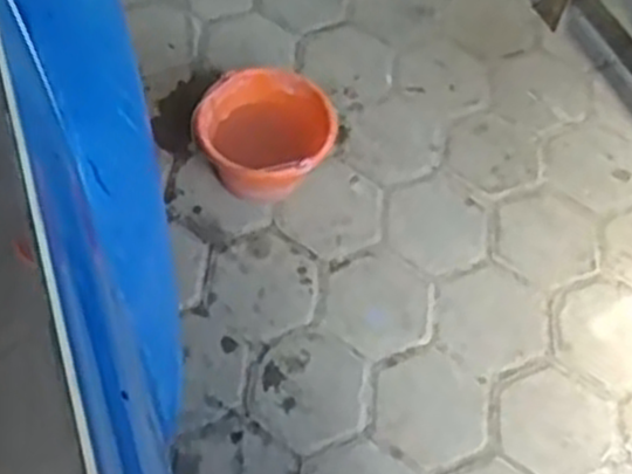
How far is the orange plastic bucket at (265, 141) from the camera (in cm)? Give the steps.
Opposite edges: (192, 132), (338, 132)
Real size ≈ 27.1 cm
Size in the image = 338 - 192 = 146 px
Focal length ≈ 930 px
Depth = focal length × real size / size in the image = 930 × 27.1 / 146 = 172.6 cm
